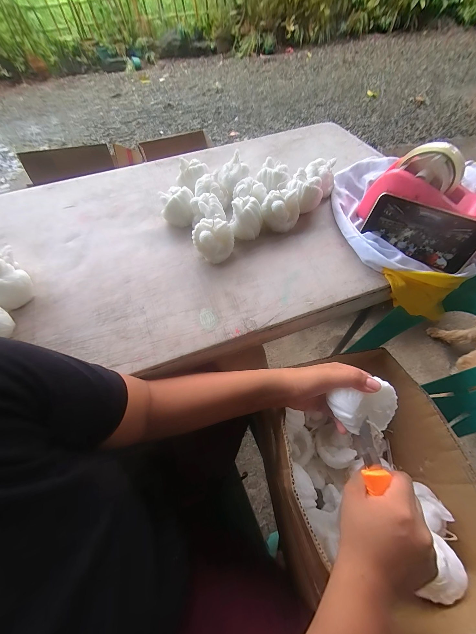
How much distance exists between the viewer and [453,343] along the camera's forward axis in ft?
3.356

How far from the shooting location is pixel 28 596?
5.54 inches

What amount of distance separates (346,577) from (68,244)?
2.046 feet

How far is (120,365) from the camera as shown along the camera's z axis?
32.0cm

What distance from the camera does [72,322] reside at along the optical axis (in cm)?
35.7

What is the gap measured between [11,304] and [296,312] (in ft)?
1.441

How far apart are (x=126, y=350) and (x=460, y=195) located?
55.2cm

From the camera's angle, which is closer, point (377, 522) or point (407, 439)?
point (377, 522)

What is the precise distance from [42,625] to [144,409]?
0.169 m

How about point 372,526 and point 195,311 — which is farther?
point 195,311

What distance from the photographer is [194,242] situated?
38.1 cm

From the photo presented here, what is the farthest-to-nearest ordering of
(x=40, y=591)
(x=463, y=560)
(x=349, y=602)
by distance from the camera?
(x=463, y=560) > (x=349, y=602) > (x=40, y=591)

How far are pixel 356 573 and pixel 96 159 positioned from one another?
1.224 meters

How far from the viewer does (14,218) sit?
19.95 inches

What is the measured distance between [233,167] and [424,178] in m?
0.325

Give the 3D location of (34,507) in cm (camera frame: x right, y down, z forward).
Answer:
(-13.7, 12.8, 15.6)

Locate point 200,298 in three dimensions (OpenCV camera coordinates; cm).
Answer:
(-5.9, -2.9, 36.8)

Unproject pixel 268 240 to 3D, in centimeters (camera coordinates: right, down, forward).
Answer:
(5.8, -14.4, 43.5)

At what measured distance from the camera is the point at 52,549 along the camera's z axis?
0.158 meters

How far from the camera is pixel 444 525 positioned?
0.318 meters

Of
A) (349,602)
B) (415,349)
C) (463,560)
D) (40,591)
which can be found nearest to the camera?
(40,591)

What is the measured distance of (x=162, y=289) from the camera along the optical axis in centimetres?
38.1

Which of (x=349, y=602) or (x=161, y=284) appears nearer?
(x=349, y=602)
